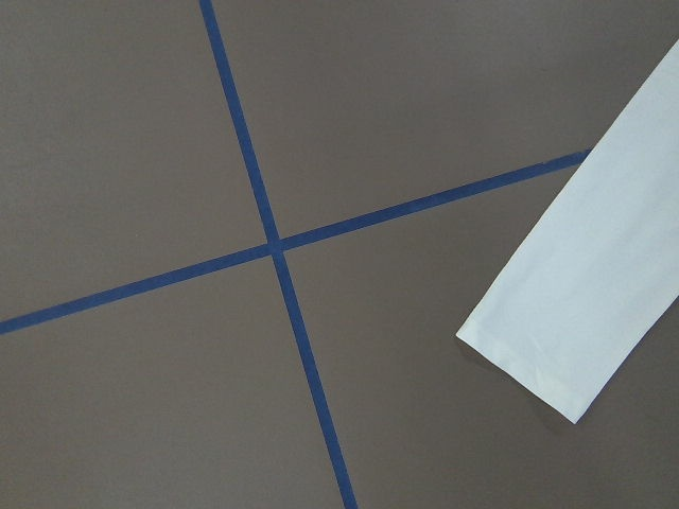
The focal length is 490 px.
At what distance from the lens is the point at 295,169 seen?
0.402 m

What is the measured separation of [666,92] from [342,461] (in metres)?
0.406

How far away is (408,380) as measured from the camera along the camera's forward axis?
39.6 cm

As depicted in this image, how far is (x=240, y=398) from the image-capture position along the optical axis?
393 mm

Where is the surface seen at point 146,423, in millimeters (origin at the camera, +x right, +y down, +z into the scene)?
(-153, 132, 391)

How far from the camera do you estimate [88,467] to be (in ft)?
1.277

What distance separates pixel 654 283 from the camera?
402 mm

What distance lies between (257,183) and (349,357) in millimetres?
159

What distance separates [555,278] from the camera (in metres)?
0.400

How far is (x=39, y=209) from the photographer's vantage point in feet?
1.301

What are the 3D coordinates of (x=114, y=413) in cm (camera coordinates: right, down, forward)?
(-17.9, 12.4, 39.1)

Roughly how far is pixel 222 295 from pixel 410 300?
0.151 meters

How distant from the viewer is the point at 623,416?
15.61 inches

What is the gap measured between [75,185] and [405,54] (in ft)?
0.949

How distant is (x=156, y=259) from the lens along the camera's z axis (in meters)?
0.397

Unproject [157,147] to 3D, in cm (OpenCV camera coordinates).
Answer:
(-14.8, -8.9, 40.1)

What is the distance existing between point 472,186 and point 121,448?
35.1 centimetres
